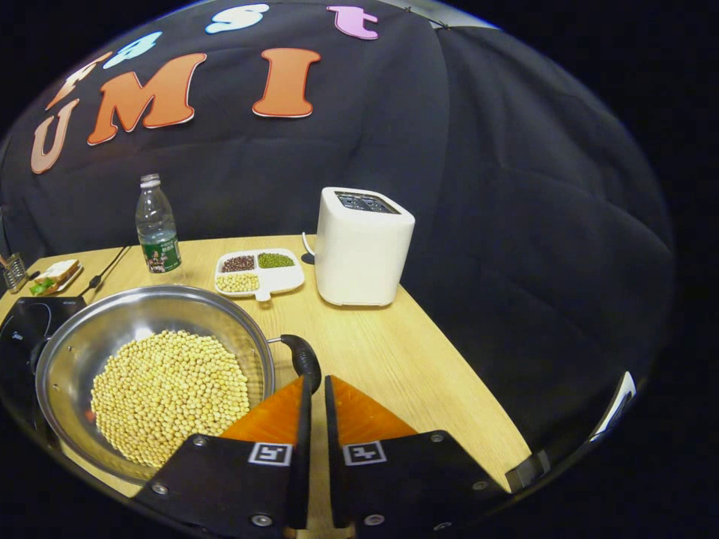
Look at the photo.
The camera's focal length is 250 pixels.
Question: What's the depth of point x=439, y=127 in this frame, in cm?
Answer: 60.4 cm

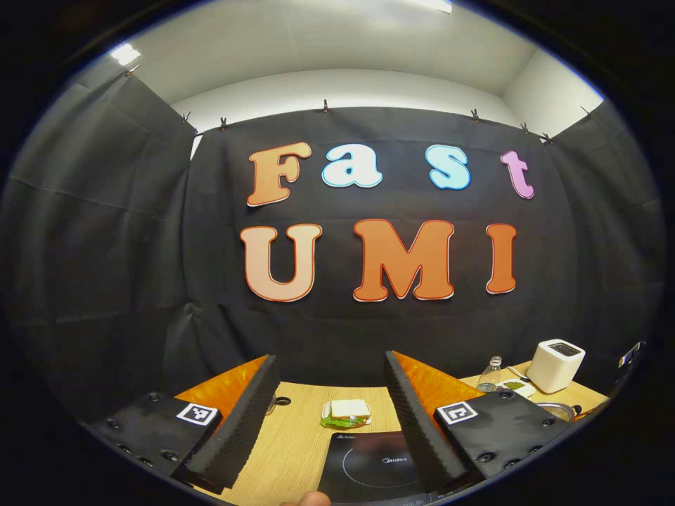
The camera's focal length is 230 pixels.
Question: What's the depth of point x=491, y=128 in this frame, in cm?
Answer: 70.9 cm

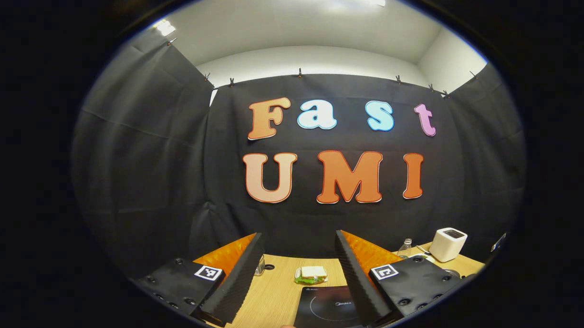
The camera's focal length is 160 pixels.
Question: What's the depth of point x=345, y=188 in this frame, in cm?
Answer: 70.9 cm

